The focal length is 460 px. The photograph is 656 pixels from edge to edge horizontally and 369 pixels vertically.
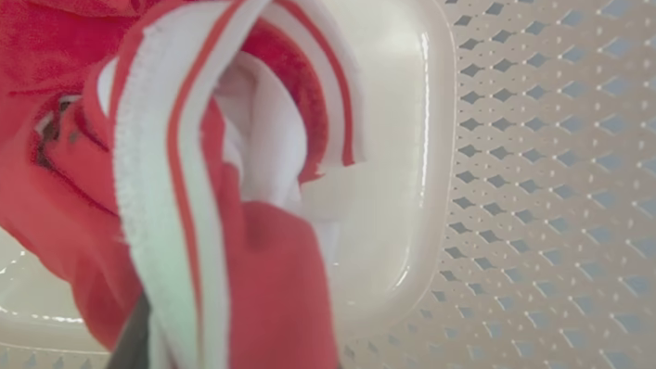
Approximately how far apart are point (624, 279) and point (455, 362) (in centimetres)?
8.0

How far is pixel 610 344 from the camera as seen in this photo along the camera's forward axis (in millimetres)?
174

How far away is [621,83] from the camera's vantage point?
0.176 m

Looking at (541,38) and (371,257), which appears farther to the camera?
(371,257)

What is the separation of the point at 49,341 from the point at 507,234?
8.86 inches

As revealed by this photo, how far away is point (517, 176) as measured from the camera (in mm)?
217

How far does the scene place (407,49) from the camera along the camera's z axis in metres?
0.241

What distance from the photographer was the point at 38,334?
206mm

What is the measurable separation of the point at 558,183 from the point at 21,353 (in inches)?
9.86

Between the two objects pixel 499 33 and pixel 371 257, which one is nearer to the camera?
pixel 499 33

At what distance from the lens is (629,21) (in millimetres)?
170

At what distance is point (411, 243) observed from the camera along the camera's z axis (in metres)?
0.262

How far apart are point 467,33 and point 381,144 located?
0.065m

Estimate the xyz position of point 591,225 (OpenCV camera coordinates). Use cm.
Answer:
(9.5, 1.5, 18.8)

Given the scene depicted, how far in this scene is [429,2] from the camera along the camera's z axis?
0.225m

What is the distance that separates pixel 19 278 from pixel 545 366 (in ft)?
0.784

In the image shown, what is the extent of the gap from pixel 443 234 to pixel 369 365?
7.7cm

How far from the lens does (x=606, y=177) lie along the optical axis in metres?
0.182

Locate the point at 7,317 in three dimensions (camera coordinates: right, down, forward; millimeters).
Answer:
(-159, 67, 200)

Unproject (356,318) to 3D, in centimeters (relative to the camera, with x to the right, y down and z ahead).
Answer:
(1.4, 7.2, 25.2)
